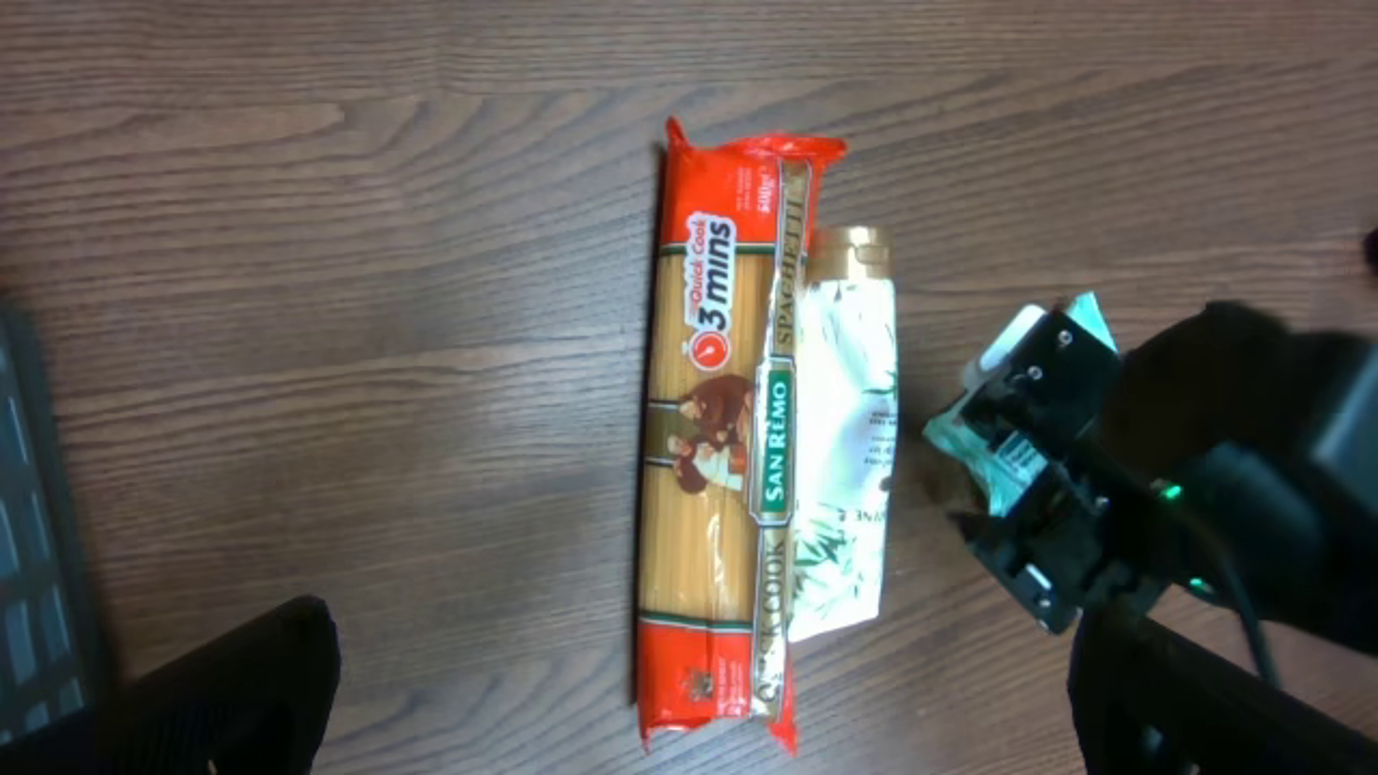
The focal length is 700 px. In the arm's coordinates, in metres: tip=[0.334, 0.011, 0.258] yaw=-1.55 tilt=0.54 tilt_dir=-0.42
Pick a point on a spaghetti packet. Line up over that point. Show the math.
Spaghetti packet: pixel (739, 184)
Going straight down, the gripper lands at: (559, 466)
Gap right in the image ≈ 0.080 m
Gap up in the image ≈ 0.137 m
Image right, in the arm's axes = (cos(yaw), sin(yaw)) = (cos(-1.55), sin(-1.55)) = (0.021, -1.000)
Image up, in the arm's axes = (-sin(yaw), cos(yaw)) = (1.000, 0.021)
Move = gap right * image right + gap up * image up = 0.080 * (0.021, -1.000) + 0.137 * (1.000, 0.021) = (0.139, -0.077) m
Target = tip + move = (0.334, 0.011) + (0.139, -0.077) = (0.473, -0.066) m
Length of the move = sqrt(0.139^2 + (-0.077)^2) = 0.159 m
Lined up before moving (within 0.02 m)? 0.159 >= 0.02, so no
